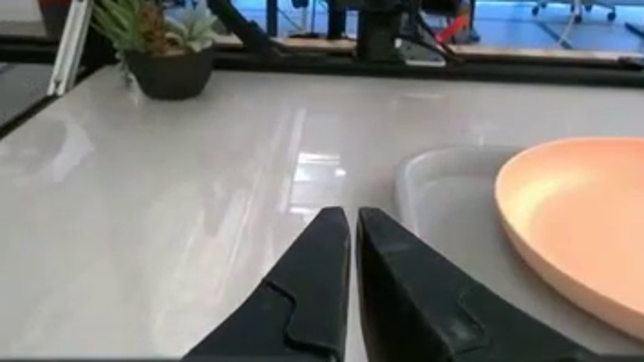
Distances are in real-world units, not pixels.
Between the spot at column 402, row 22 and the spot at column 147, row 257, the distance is 0.477 metres.
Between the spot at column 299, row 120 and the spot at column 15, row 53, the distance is 0.449 metres.
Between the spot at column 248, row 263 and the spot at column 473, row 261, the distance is 0.145 metres.
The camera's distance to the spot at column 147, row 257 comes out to 0.383 metres.
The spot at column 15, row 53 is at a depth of 0.783 metres.
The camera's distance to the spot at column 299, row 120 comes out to 0.606 metres.
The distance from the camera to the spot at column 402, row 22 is 0.730 metres.
